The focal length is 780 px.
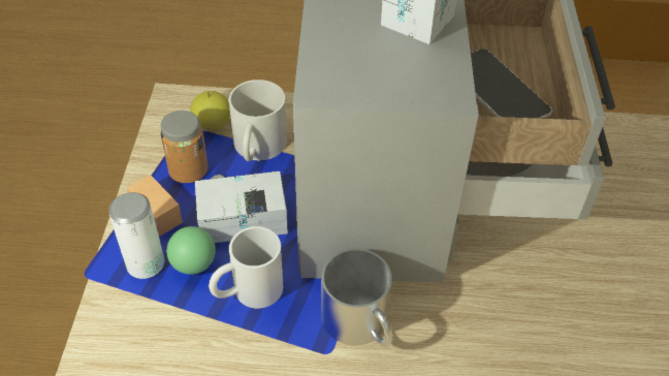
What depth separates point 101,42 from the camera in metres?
2.658

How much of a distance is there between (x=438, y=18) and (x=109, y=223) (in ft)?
1.914

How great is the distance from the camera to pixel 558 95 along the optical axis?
102.4 cm

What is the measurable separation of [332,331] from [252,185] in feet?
0.828

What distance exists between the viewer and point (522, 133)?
0.916 metres

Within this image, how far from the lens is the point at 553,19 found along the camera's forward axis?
105.8 centimetres

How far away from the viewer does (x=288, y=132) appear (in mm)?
1303

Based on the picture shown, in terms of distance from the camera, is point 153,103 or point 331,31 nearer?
point 331,31

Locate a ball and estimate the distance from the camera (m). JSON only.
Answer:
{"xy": [191, 250], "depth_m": 1.070}

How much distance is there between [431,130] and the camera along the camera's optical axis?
2.885ft

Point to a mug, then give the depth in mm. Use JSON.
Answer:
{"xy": [262, 129], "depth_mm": 1209}

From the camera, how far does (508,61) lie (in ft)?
3.534

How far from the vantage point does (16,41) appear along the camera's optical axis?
2.654m

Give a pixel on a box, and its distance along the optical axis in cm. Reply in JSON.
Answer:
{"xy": [241, 205], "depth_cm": 112.3}

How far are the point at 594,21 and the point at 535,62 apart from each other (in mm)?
1611

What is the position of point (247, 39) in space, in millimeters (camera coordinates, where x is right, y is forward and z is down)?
(-301, 2683, -512)

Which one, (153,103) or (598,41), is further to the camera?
(598,41)

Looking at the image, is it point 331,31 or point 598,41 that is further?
point 598,41

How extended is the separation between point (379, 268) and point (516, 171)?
0.231 m

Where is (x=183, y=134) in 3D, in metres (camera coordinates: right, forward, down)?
(-0.222, 1.146, -0.078)
